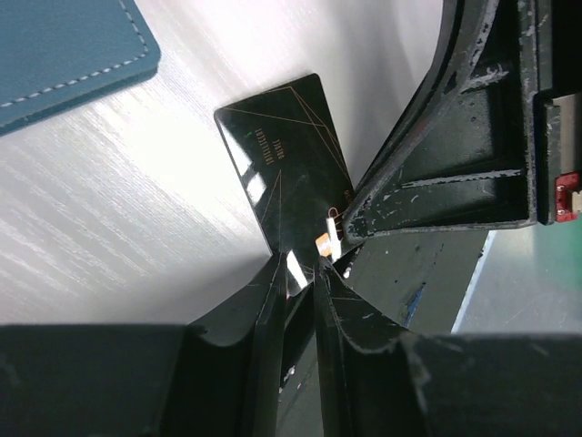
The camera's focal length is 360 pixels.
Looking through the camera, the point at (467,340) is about 3.3cm away.
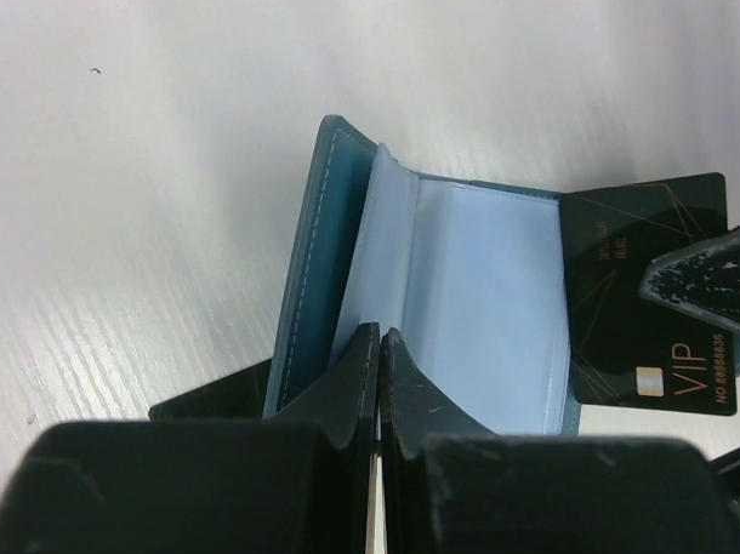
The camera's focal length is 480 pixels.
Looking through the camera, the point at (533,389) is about 18.5cm away.
